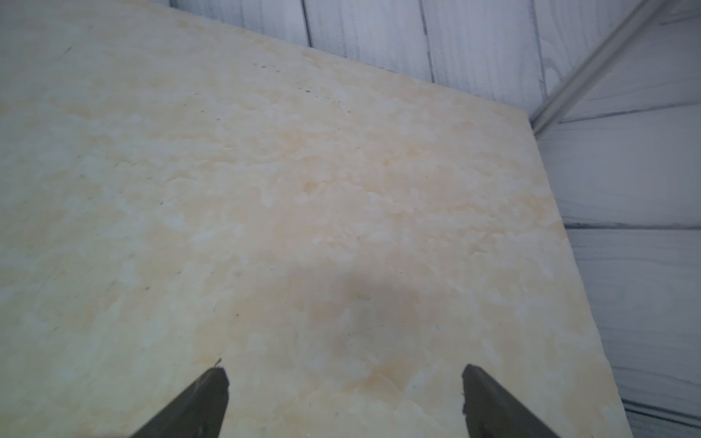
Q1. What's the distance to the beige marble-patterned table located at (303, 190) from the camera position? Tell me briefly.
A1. Roughly 0.279 metres.

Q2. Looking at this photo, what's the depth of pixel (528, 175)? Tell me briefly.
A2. Roughly 0.363 metres.

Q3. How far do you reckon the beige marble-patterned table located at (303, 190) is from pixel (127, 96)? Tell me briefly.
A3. Best guess: 0.241 metres.

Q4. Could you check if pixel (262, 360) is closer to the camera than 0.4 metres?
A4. Yes

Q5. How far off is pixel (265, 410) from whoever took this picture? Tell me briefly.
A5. It's roughly 0.186 metres from the lens.

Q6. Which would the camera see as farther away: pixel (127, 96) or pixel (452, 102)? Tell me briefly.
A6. Pixel (452, 102) is the farther one.

